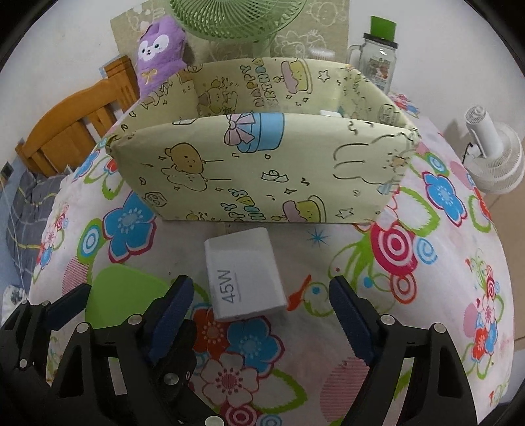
Question: Is the white charger more than 8 centimetres wide, edge to edge?
Answer: No

Question: Taking depth into account, what's the distance between the white charger at (243, 275) and the yellow fabric box at (262, 164)? Roughly is fine. Spell it out.
Answer: Seven centimetres

Question: Let me know the depth of the white charger. Roughly is fine. Spell it out.
Answer: Twelve centimetres

